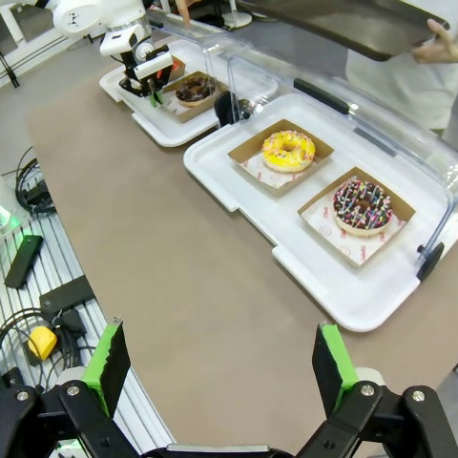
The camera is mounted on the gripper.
Pushing the cardboard box @ 354,248 from its left side in the image, would it travel toward the edge or the middle of the photo? the edge
To make the centring error on the cardboard box @ 354,248 worse, should the camera be rotated left or right? left
